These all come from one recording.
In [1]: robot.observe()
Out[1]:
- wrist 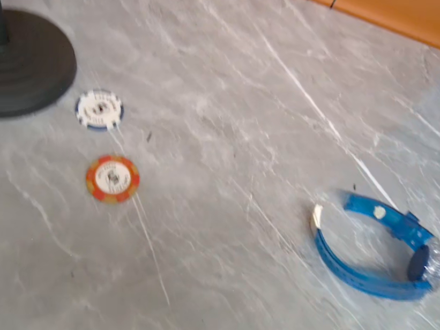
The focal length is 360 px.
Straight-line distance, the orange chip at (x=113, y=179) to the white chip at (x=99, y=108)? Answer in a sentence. As the crow flies, the orange chip at (x=113, y=179) to the white chip at (x=99, y=108) is 6.8 centimetres.
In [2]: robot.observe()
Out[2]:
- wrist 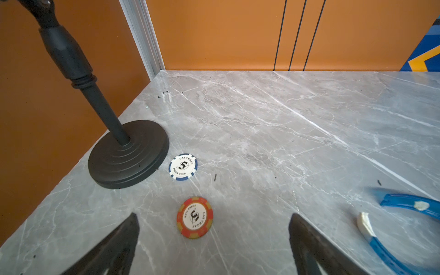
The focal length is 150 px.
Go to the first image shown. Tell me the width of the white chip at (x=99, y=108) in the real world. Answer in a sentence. The real-world width of the white chip at (x=99, y=108) is close to 3.9 centimetres.
